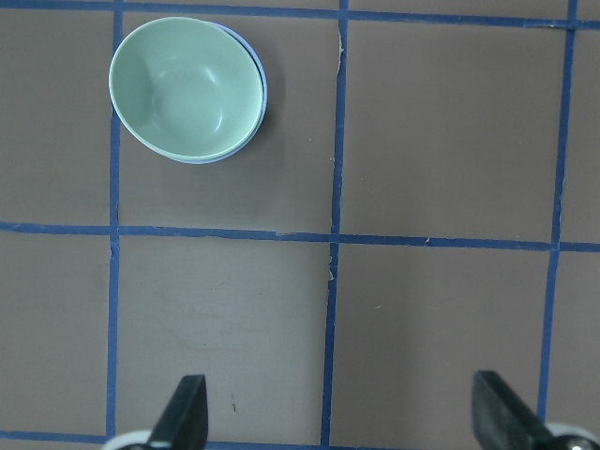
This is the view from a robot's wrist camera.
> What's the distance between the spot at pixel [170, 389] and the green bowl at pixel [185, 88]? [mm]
Somewhere around 330 mm.
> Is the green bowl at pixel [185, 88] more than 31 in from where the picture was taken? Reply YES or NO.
NO
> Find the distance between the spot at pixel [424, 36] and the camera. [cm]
I'd estimate 46.4 cm.
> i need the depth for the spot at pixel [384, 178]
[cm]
Around 47.2 cm.
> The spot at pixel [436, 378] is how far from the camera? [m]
Maybe 0.483 m.
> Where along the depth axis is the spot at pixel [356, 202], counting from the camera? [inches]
Estimated at 18.6 in.
